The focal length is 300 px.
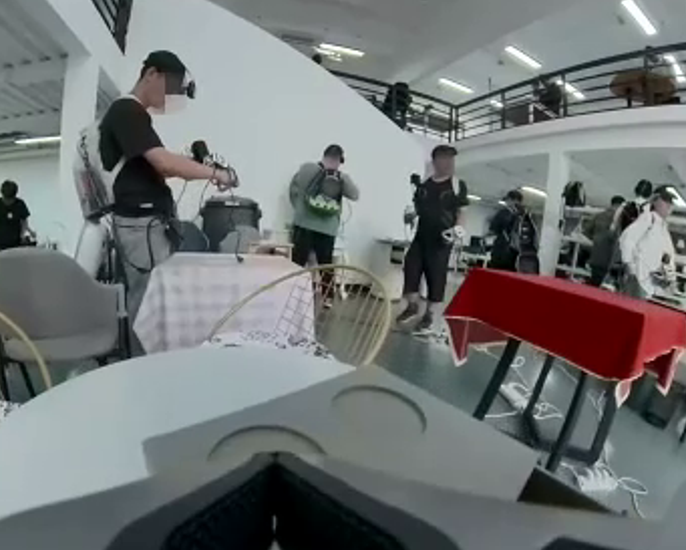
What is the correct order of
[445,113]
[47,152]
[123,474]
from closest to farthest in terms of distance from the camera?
[123,474] < [47,152] < [445,113]

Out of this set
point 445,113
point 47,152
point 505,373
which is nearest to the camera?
point 505,373

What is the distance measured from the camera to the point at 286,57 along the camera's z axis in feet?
10.715

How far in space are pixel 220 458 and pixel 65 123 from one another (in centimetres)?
311.9

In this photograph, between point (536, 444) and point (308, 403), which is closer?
point (308, 403)

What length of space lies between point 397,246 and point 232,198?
2011 mm

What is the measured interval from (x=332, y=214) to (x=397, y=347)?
140.9 centimetres

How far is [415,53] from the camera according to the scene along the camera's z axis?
6.727 meters

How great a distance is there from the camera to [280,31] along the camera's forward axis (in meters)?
6.104

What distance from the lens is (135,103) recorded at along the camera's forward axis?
98.3 centimetres

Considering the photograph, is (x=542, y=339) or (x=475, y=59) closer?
(x=542, y=339)

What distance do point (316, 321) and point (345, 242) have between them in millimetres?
1417

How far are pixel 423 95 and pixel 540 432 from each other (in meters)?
6.164

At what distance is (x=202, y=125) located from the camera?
3029 millimetres

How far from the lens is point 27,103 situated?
249.9 cm

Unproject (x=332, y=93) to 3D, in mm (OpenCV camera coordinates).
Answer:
(-53, -2243, 3548)

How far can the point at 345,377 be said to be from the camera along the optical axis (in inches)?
11.22

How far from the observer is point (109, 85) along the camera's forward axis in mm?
2414

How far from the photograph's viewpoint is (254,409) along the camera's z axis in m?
0.213

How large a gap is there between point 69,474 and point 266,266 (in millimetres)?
1128

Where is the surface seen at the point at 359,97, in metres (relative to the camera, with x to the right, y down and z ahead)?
(0.270, -2.255, 3.696)

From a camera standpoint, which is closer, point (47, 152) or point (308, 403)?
point (308, 403)

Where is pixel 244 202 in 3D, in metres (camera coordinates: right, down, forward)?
(-0.911, -0.703, 2.746)
